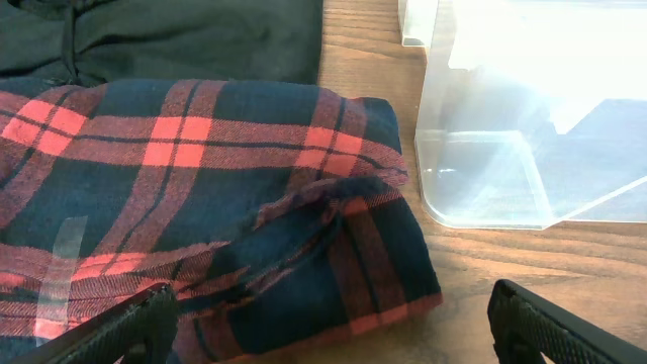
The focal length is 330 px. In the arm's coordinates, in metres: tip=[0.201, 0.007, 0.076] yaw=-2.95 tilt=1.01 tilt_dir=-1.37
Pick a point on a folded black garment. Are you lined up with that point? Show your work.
Folded black garment: at (182, 36)
Where the gripper would land if lowered vertically: (324, 332)
Error right in the image: about -0.104 m
Error up in the image: about 0.189 m
Image right, in the arm's axes = (cos(yaw), sin(yaw)) = (cos(-2.95), sin(-2.95)) = (-0.982, -0.190)
Image up, in the arm's axes = (-sin(yaw), cos(yaw)) = (0.190, -0.982)
Move = error right * image right + error up * image up = -0.104 * (-0.982, -0.190) + 0.189 * (0.190, -0.982) = (0.138, -0.166) m
New position = tip + move = (0.201, 0.007) + (0.138, -0.166) = (0.339, -0.159) m
Length of the move = sqrt(0.138^2 + (-0.166)^2) = 0.216 m
Lined up (within 0.02 m)? 0.216 >= 0.02, so no
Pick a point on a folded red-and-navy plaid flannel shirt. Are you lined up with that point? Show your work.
Folded red-and-navy plaid flannel shirt: at (202, 173)
Where the gripper would land if lowered vertically: (324, 332)
Error right in the image: about -0.062 m
Error up in the image: about 0.069 m
Image right, in the arm's axes = (cos(yaw), sin(yaw)) = (cos(-2.95), sin(-2.95)) = (-0.982, -0.190)
Image up, in the arm's axes = (-sin(yaw), cos(yaw)) = (0.190, -0.982)
Move = error right * image right + error up * image up = -0.062 * (-0.982, -0.190) + 0.069 * (0.190, -0.982) = (0.074, -0.056) m
New position = tip + move = (0.201, 0.007) + (0.074, -0.056) = (0.275, -0.049) m
Length of the move = sqrt(0.074^2 + (-0.056)^2) = 0.093 m
Lined up (within 0.02 m)? 0.093 >= 0.02, so no
